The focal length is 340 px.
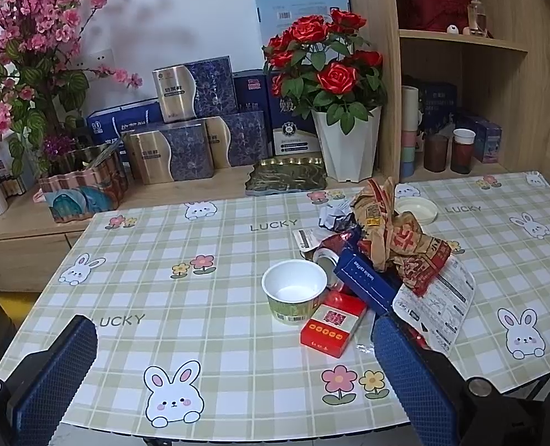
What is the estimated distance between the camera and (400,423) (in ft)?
1.02

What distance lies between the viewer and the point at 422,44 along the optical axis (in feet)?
3.09

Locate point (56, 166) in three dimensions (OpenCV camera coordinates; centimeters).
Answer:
(-65.6, -17.3, 87.1)

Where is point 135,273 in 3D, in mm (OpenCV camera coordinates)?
(-247, 93, 570)

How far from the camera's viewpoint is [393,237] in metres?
0.41

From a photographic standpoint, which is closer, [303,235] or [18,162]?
[303,235]

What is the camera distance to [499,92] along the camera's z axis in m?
0.82

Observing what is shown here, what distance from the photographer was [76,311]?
48.6 centimetres

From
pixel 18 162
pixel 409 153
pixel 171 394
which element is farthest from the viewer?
pixel 18 162

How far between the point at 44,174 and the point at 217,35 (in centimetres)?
67.3

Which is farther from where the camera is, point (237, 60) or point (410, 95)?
point (237, 60)

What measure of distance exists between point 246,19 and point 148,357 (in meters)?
0.96

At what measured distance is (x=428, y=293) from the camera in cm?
42.5

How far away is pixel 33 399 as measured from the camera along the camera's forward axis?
60 mm

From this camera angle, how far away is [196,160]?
94.1cm

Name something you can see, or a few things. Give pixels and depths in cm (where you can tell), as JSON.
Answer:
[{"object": "flat white printed pack", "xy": [440, 307], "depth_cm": 41.5}, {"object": "white paper cup", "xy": [294, 291], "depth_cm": 49.6}, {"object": "dark blue box", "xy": [365, 282], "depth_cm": 41.8}, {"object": "checked tablecloth", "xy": [179, 293], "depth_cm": 52.0}, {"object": "red carton", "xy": [333, 327], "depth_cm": 41.3}, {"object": "shallow white lid", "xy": [418, 208]}]

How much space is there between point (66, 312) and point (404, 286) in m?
0.53

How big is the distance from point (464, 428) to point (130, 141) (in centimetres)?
102.4
